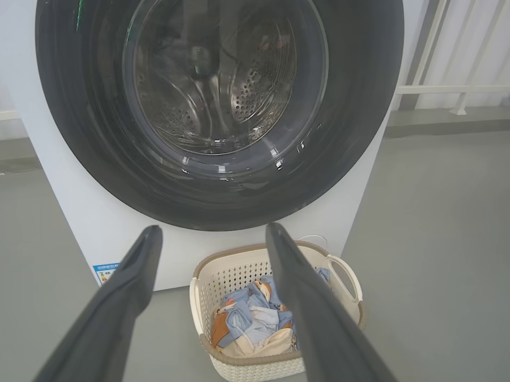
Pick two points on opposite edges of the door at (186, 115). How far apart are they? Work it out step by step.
True span ≈ 46.0 cm
Edge pixels: (52, 115), (383, 115)
Apparent span = 383 − 52 = 331 px
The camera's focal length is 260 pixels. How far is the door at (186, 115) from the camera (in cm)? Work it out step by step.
Depth = focal length × true span / apparent span = 260 × 46.0 / 331 = 36.1 cm
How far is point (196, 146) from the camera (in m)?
0.46
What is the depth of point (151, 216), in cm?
44.4
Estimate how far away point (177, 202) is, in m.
0.44
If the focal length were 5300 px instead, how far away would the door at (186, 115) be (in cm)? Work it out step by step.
Depth = focal length × true span / apparent span = 5300 × 46.0 / 331 = 736.6 cm
